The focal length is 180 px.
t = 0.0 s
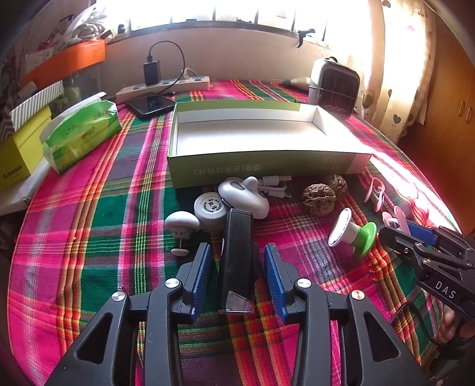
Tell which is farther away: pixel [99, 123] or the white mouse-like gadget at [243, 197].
pixel [99, 123]
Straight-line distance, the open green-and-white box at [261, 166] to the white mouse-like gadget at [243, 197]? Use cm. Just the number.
5
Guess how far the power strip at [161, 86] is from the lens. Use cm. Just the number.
36
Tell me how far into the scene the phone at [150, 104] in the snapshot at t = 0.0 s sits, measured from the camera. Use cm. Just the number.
30
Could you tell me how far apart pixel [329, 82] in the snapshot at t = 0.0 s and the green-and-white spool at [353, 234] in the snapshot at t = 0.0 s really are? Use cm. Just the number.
34
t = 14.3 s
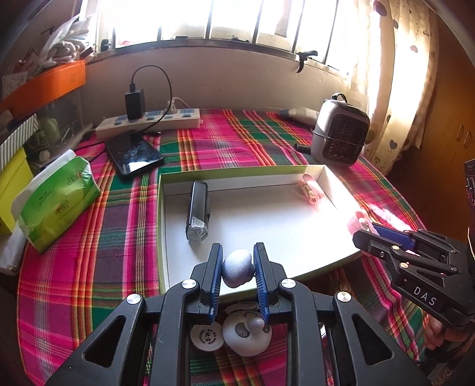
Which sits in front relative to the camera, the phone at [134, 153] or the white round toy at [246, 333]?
white round toy
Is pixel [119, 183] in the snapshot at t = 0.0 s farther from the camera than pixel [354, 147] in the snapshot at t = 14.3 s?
no
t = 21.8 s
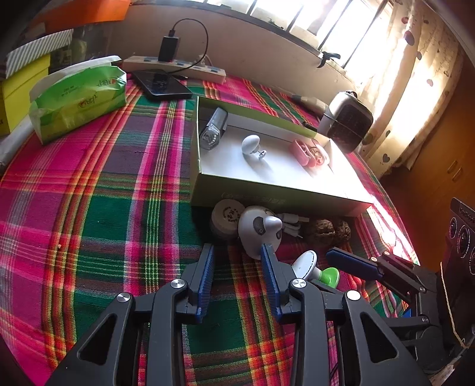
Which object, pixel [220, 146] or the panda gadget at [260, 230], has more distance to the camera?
pixel [220, 146]
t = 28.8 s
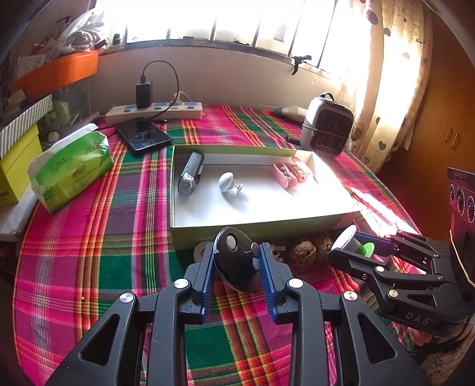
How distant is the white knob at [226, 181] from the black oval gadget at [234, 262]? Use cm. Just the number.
14
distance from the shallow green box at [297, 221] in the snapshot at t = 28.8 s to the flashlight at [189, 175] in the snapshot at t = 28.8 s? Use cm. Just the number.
13
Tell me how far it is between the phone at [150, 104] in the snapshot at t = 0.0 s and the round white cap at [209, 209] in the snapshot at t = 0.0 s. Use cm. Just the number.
30
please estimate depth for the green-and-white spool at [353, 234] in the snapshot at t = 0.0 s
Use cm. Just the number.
12
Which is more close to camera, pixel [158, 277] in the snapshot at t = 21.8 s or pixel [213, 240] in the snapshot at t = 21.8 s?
pixel [158, 277] in the snapshot at t = 21.8 s
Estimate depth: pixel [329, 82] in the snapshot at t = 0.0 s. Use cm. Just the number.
29
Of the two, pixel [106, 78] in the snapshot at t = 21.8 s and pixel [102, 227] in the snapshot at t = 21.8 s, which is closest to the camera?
pixel [102, 227] in the snapshot at t = 21.8 s
